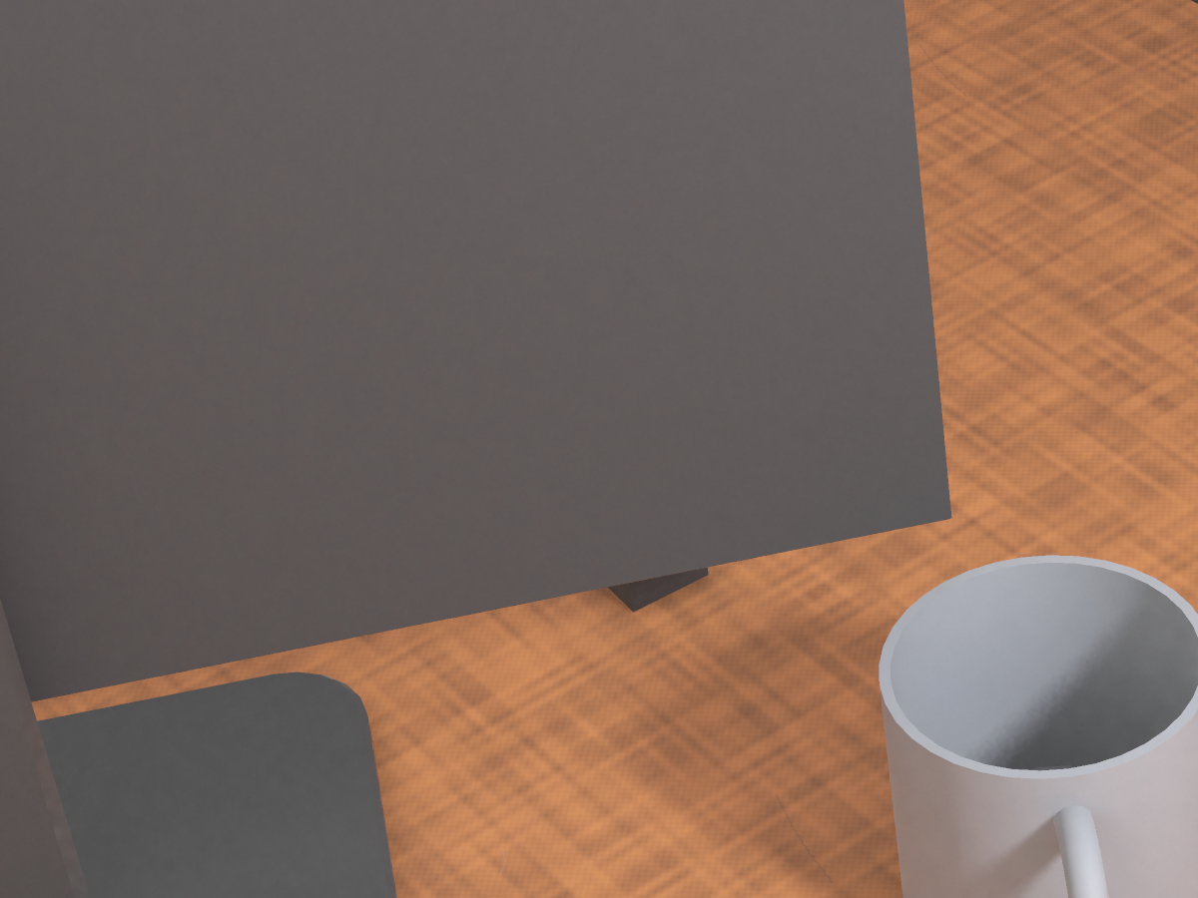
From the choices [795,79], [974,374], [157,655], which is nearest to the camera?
[795,79]

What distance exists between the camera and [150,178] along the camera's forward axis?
35.25 inches

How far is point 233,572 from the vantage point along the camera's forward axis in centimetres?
97.1

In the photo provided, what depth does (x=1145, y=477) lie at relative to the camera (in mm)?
1142

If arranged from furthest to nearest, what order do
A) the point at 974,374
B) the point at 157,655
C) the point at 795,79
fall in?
the point at 974,374, the point at 157,655, the point at 795,79

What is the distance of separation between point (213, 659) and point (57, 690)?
0.04 m

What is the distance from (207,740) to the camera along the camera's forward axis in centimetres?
108.7

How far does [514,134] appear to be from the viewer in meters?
0.90

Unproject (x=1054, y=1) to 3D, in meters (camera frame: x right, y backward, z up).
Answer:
(0.166, -1.360, 0.163)

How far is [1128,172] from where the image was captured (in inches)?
49.98

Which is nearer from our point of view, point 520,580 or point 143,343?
point 143,343

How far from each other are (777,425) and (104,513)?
0.572 ft

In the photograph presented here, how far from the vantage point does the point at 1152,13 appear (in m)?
1.34

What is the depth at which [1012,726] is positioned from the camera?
103.2cm

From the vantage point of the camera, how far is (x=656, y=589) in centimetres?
112.2

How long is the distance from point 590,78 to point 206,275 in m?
0.11

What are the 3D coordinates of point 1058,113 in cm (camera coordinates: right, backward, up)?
(16.0, -130.3, 11.7)

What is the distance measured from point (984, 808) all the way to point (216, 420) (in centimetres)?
21.7

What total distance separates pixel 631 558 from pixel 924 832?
0.346ft

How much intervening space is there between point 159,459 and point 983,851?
0.762 feet

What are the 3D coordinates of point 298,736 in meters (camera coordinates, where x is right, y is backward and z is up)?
(-0.087, -1.084, -0.083)

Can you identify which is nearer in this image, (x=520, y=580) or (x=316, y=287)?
(x=316, y=287)
